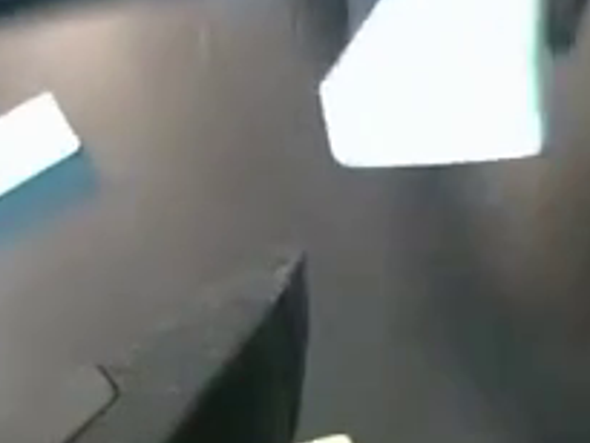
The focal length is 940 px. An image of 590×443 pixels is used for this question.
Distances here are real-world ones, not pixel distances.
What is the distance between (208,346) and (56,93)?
36.6 cm

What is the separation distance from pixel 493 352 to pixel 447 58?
137mm

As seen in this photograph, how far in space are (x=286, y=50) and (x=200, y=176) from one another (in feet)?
0.241

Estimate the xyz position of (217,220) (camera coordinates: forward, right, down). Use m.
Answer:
(0.328, -0.025, -0.001)

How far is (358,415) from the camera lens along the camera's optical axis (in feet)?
0.829

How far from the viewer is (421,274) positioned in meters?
0.277

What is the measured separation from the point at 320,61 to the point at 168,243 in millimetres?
98

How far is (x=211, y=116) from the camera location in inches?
14.63

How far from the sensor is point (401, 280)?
278mm

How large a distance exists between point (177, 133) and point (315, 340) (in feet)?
0.425

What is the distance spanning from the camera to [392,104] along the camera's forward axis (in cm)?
13.2

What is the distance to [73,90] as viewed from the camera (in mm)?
423

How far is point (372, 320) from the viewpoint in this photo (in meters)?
0.272

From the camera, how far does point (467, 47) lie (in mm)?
132

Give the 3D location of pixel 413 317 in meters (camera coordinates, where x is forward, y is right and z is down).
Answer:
(0.267, 0.034, 0.027)

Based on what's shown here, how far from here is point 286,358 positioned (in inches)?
3.70

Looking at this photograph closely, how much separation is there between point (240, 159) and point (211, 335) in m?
0.266

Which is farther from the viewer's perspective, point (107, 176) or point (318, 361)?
point (107, 176)

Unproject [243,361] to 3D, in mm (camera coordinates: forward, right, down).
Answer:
(80, -4, 11)
